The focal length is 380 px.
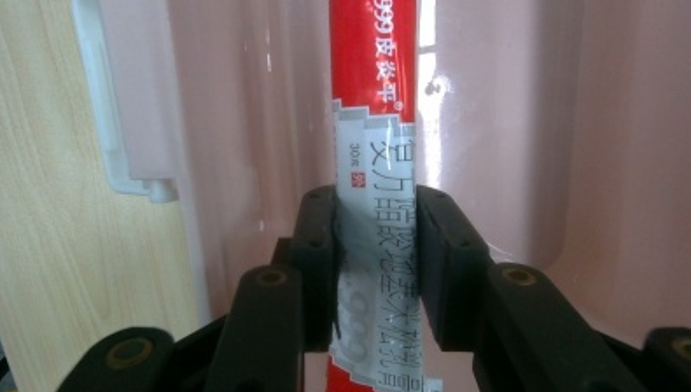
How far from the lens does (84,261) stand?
20.6cm

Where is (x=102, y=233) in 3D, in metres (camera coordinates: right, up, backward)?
(-0.132, -0.020, -0.202)

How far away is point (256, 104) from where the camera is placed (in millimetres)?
186

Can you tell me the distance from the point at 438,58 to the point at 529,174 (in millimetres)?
78

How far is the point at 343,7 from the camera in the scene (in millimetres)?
68

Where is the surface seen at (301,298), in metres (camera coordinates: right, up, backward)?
(-0.007, -0.017, -0.062)

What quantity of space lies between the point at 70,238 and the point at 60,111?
68mm

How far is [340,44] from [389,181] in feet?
0.090

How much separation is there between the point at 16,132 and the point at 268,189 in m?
0.129

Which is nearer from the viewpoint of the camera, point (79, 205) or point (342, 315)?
point (342, 315)

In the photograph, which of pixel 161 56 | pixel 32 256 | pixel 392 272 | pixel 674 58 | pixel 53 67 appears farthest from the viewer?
pixel 32 256

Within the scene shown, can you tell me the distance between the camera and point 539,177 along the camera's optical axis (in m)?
0.203

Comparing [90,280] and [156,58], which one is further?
[90,280]

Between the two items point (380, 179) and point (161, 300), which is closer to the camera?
point (380, 179)

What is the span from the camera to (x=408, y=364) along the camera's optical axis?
8.7cm

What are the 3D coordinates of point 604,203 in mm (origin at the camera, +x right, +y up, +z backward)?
(121, -4, -179)

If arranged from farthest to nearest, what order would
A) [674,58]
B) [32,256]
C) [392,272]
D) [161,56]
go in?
[32,256]
[674,58]
[392,272]
[161,56]

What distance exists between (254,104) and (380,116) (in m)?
0.129

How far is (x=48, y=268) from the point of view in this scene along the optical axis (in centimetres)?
20.6

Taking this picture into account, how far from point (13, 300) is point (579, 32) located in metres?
0.333

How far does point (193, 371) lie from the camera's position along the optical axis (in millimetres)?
62

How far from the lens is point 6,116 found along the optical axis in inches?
7.26

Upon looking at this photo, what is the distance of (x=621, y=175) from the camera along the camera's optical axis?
0.167m
